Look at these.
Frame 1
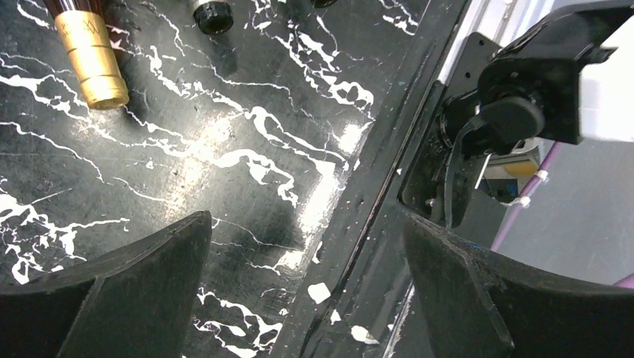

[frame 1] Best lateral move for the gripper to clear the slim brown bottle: right.
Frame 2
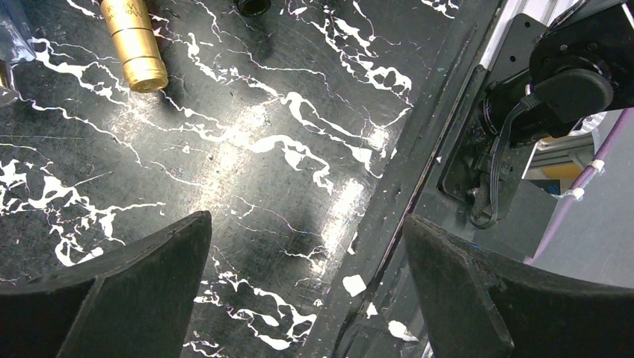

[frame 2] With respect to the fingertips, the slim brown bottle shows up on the left side of the frame.
